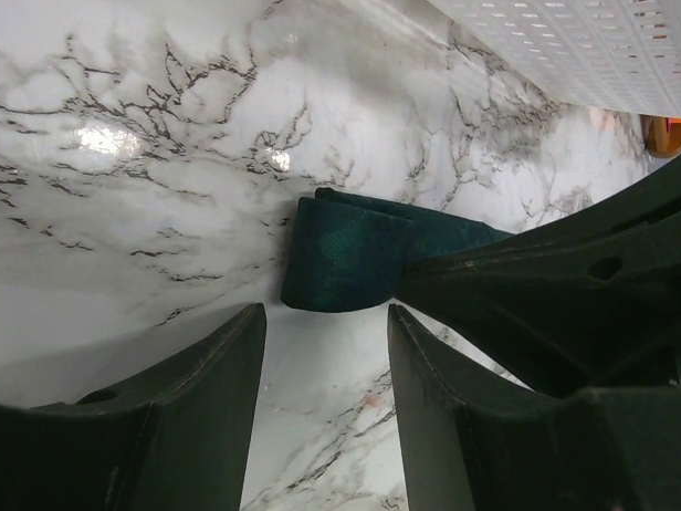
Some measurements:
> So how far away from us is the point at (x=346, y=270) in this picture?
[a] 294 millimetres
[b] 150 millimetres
[b] 150 millimetres
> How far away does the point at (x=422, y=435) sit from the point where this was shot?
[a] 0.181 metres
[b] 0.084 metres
[b] 0.084 metres
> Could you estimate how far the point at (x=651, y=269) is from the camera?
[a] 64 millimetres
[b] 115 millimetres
[b] 115 millimetres
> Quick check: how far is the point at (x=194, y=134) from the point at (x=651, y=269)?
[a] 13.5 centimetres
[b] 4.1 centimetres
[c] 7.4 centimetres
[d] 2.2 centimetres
[a] 13.5 centimetres
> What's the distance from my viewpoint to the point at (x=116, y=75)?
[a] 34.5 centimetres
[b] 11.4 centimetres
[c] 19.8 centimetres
[b] 11.4 centimetres
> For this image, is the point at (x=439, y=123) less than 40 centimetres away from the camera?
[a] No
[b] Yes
[b] Yes
